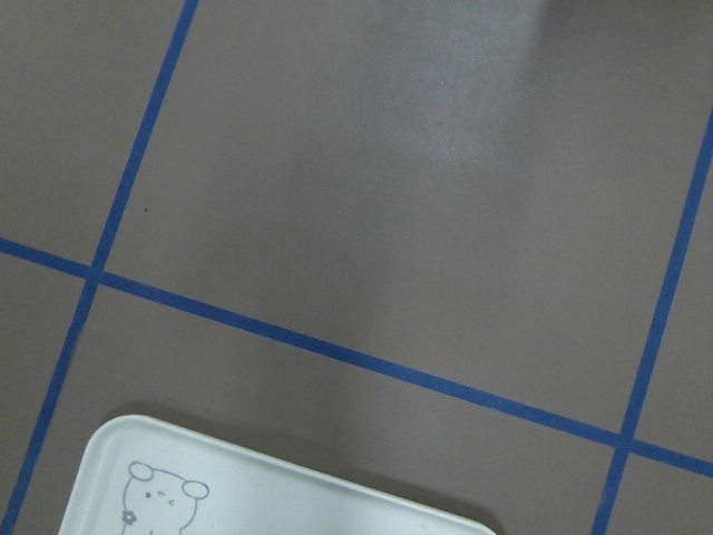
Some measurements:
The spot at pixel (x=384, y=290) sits 375 millimetres from the camera.
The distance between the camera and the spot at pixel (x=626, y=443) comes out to 365 millimetres.
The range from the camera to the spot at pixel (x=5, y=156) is 385 millimetres.
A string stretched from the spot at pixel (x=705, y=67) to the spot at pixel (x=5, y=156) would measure 528 millimetres.
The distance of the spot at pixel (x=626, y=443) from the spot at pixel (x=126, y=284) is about 379 millimetres.
